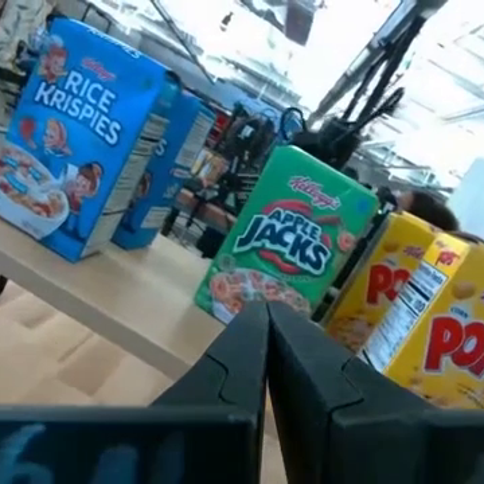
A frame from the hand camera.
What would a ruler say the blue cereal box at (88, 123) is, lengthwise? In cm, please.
Around 12.3 cm.
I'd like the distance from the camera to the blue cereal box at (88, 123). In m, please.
Around 0.247 m.
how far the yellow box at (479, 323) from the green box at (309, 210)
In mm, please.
Around 114 mm.
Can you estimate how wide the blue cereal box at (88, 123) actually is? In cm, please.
Around 8.0 cm.
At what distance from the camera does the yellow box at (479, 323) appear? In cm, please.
Around 23.4 cm.
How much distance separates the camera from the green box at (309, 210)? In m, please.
Around 0.275 m.
